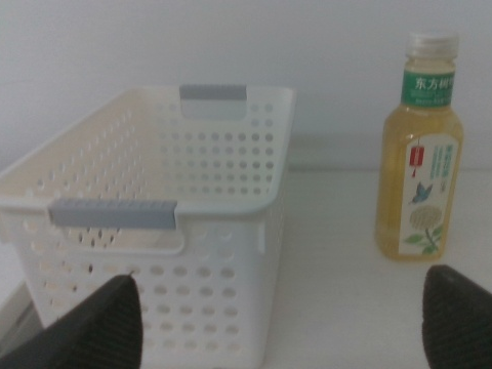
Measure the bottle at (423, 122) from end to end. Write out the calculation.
True span ≈ 20.3 cm
Endpoints: (412, 260), (431, 32)
Span in the image = √((431 - 412)² + (260 - 32)²) = 229 px
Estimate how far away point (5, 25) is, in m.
0.573
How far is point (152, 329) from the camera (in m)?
0.318
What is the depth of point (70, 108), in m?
0.620
